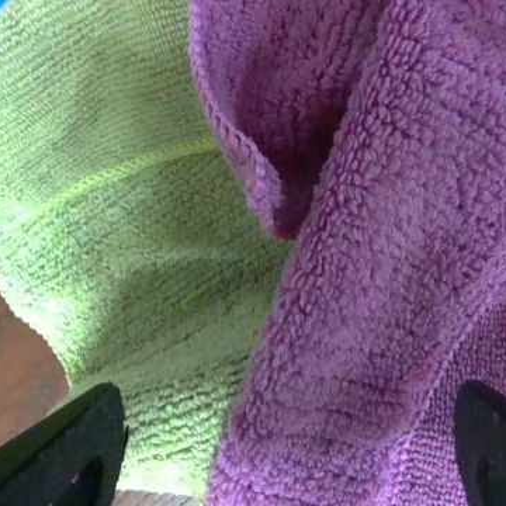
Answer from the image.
Relative to the gripper, how far over to the left or right is the purple cloth @ (482, 142)?
right 38mm
Gripper-frame vertical error to the purple cloth @ (482, 142)?
up 54mm
How far ahead of the fingertips, along the approach axis, is the purple cloth @ (482, 142)?
16mm
For a student exercise: find the displacement, in the gripper frame, from the fingertips to the green cloth @ (40, 166).
left 64mm, up 42mm, forward 46mm
